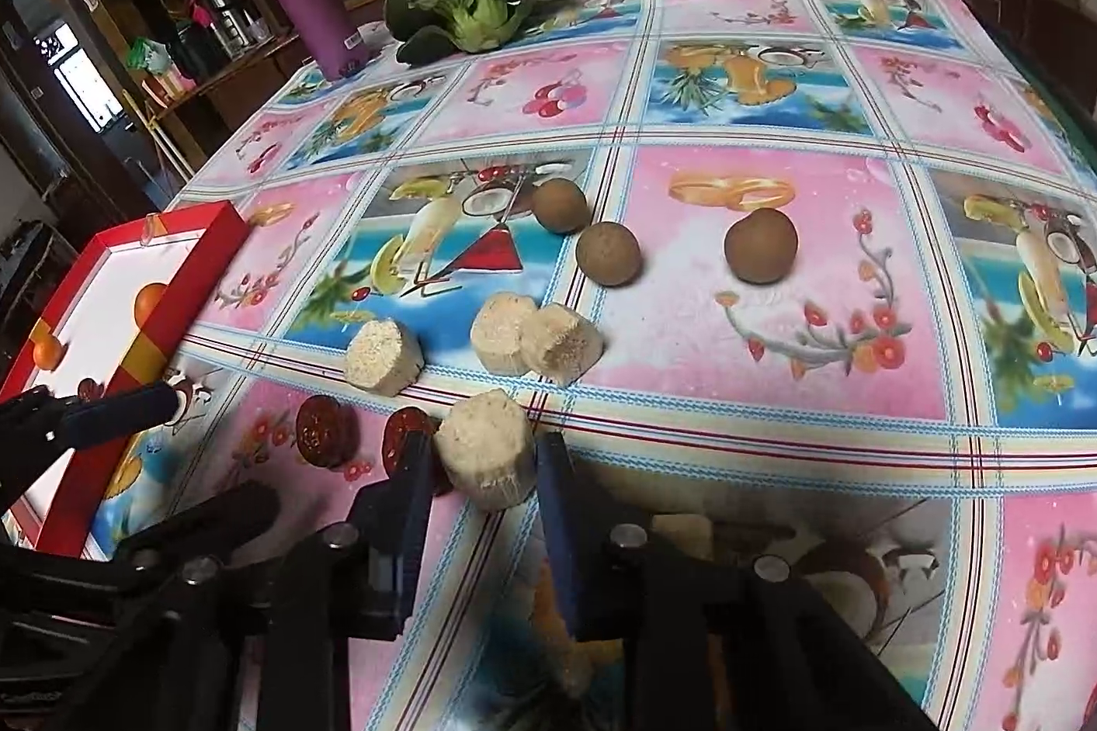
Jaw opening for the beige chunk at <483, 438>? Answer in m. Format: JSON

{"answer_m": 0.023}

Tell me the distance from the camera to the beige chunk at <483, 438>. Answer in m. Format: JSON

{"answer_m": 0.114}

